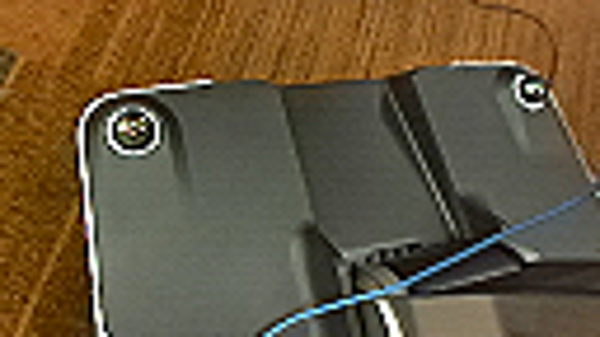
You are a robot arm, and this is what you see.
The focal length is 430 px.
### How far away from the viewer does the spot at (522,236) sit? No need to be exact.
21in

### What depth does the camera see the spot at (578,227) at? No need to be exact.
23in

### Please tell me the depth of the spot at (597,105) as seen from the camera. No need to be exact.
44in

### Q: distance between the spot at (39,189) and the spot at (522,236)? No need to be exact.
28in

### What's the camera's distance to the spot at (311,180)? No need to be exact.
20in

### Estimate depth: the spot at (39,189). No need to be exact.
26in

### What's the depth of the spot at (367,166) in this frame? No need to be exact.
21in

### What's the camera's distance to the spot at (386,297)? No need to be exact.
14in

